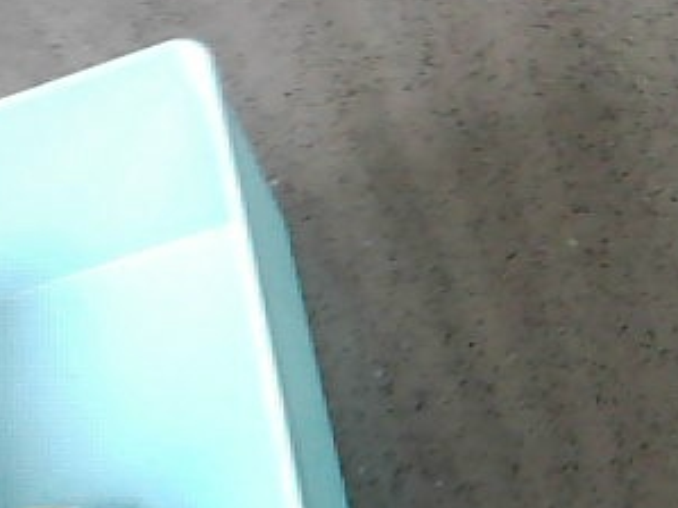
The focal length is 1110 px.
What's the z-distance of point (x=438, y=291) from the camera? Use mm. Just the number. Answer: 452
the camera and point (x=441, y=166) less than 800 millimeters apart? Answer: yes
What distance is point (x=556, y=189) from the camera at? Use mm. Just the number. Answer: 459
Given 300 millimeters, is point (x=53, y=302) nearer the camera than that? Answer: no
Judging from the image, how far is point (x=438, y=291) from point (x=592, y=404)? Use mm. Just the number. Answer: 82
